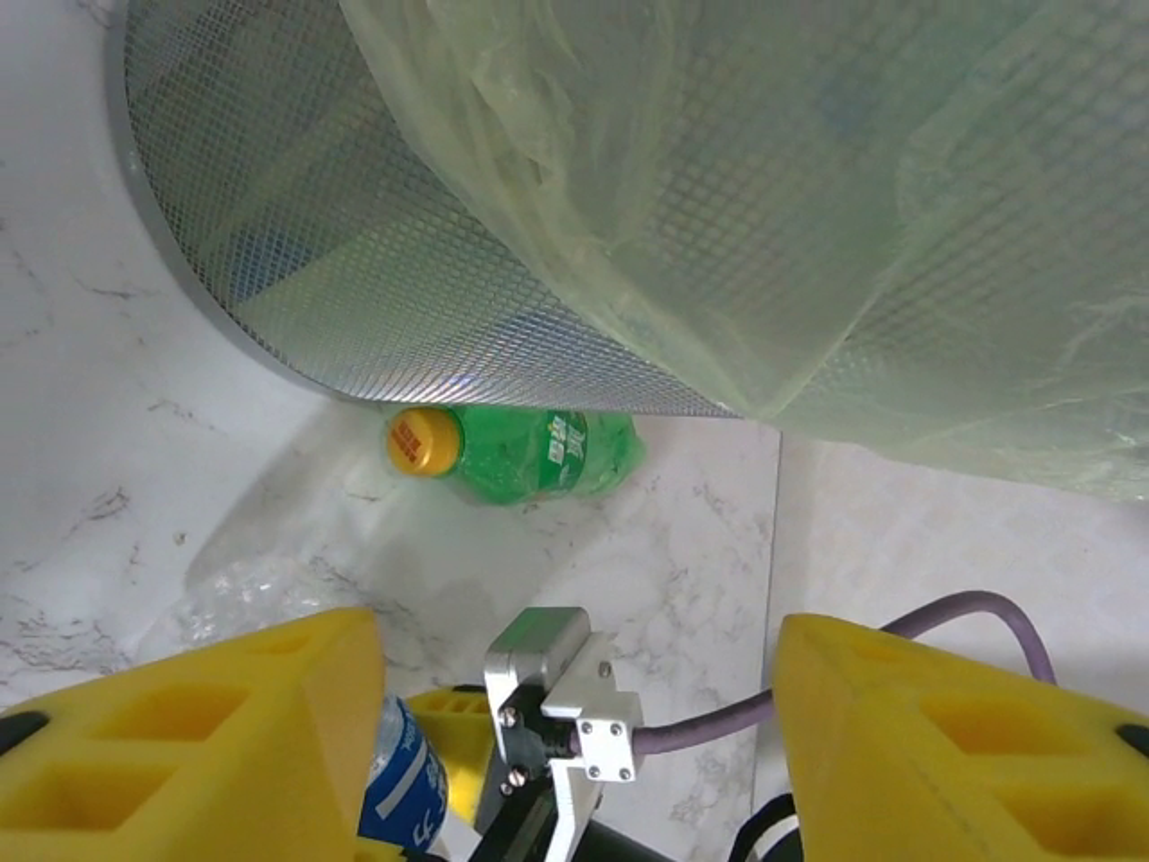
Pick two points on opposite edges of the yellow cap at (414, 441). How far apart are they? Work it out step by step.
Physical size ≈ 3.1 cm
Opposite edges: (388, 441), (460, 441)
Size in pixels = 460 − 388 = 72 px
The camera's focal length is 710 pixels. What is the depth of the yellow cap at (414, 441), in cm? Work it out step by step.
Depth = focal length × physical size ÷ size in pixels = 710 × 3.1 ÷ 72 = 30.6 cm
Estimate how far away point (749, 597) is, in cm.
69.6
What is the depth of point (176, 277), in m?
0.250
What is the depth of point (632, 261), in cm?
13.3
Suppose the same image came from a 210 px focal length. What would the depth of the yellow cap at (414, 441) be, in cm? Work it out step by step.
Depth = focal length × physical size ÷ size in pixels = 210 × 3.1 ÷ 72 = 9.0 cm
